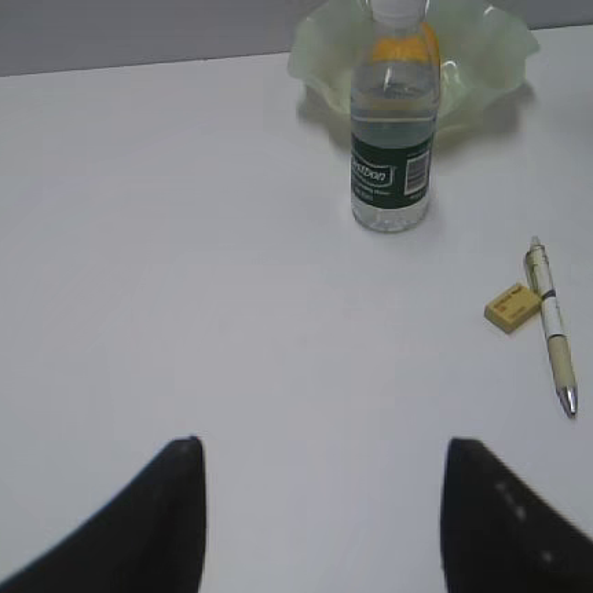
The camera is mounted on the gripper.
Prompt: how far is the eraser near (516, 303) off the gripper centerline, left or right?
Response: Taken left-right from the claw, the eraser near (516, 303) is located 133 mm to the right.

Prompt: in gripper frame, up/down to the bottle?
Response: In the eye-in-hand camera, the up/down gap between the gripper's aim and the bottle is 43 mm up.

Prompt: How far past the fingertips, in the pointing direction, is the eraser near (516, 303)?
Response: The approach depth from the fingertips to the eraser near (516, 303) is about 314 mm.

Prompt: Is the bottle leftwards compared to the claw? (yes/no)
Response: No.

Prompt: Robot self-check: advance 200 mm in gripper direction; still short of the bottle? (yes/no)
Response: Yes.

